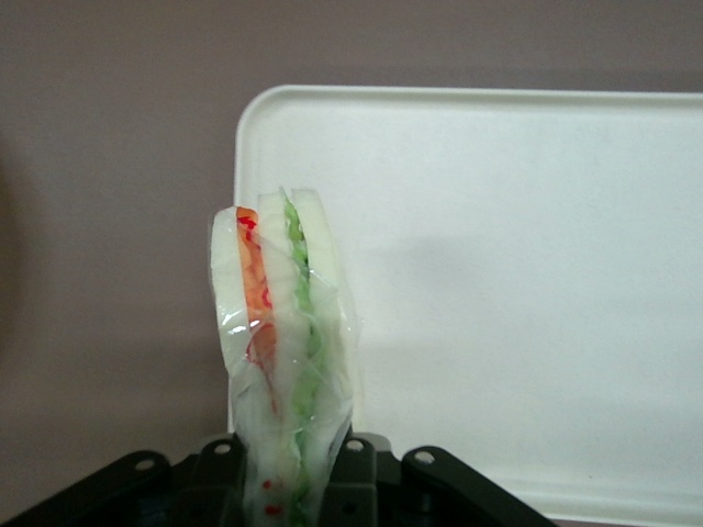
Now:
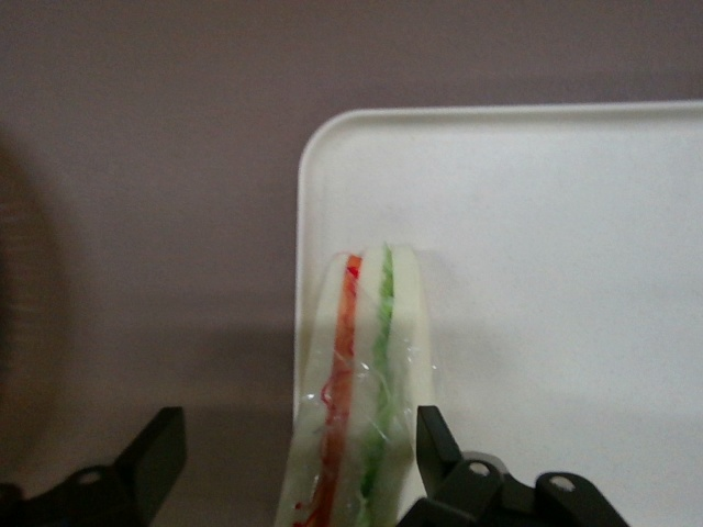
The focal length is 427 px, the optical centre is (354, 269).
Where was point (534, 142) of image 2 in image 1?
[428, 118]
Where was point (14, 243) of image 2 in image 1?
out of view
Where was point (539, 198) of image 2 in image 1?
[432, 162]
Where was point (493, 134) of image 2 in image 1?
[397, 110]
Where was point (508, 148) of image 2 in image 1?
[408, 122]
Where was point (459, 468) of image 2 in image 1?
on the gripper
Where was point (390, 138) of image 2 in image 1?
[314, 110]
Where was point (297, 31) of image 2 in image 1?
[236, 15]
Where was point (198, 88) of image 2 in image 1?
[147, 59]
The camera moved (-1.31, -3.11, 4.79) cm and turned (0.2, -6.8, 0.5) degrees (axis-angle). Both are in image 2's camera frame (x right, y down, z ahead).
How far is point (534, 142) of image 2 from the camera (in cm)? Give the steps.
Match in image 1: (428, 118)
Lens distortion: small
Without the rotation = (428, 118) rotated by (-0.2, 6.8, -0.5) degrees = (480, 115)
Parallax in x = 480 - 534 = -54 px
Pixels from centre = 480 - 354 = 126 px
Depth = (focal length · move right - pixels from centre · move ahead) / parallax = (427 · (-1.31) - 126 · 4.79) / (-54) = (-559.37 - 603.54) / (-54) = -1162.91 / (-54) = 21.5 cm
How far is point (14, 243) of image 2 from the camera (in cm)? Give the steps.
Match in image 1: out of view, so can't triangulate
Depth by eye ≈ 27.8 cm
